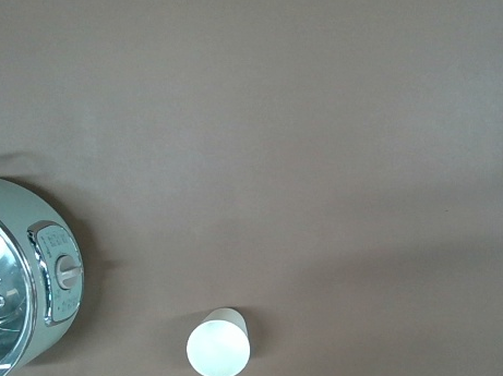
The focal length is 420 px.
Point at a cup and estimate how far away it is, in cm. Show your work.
Pixel: (218, 344)
Edges: (200, 324), (244, 368)
Apparent size = sqrt((244 - 200)^2 + (368 - 324)^2) = 62 px
True size: about 7.6 cm
Depth = focal length * true size / apparent size = 420 * 7.6 / 62 = 51.5 cm
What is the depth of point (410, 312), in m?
0.597
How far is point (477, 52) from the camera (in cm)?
54.3
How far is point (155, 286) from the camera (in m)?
0.585
